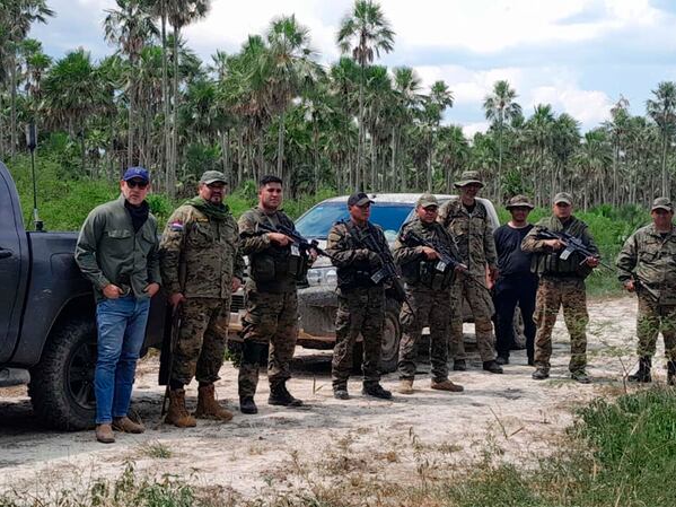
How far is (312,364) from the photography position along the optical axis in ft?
31.8

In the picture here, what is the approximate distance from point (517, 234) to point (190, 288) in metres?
4.53

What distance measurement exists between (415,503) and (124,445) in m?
2.26

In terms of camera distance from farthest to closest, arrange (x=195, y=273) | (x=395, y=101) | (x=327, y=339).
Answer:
(x=395, y=101)
(x=327, y=339)
(x=195, y=273)

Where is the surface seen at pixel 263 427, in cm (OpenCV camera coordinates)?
(-56, 130, 632)

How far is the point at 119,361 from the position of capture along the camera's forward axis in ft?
19.7

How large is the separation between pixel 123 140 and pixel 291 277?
202ft

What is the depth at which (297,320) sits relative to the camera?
6976 mm

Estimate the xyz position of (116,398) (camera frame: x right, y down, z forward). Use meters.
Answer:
(-1.57, 1.03, 6.04)

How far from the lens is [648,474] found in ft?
13.8

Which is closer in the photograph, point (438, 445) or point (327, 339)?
point (438, 445)

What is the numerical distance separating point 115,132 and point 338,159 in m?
17.0

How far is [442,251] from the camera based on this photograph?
25.6 feet

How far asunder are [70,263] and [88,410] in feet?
3.53

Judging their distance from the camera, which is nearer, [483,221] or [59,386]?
[59,386]

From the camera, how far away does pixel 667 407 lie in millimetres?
5635

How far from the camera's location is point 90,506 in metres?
4.07

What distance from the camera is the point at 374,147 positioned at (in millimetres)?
54926

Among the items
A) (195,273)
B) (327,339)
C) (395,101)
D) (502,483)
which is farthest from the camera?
(395,101)

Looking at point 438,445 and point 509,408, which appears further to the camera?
point 509,408

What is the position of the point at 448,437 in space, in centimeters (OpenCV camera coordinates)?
(79, 132, 602)

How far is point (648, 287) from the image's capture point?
26.1 feet

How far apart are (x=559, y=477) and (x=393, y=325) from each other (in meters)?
4.26
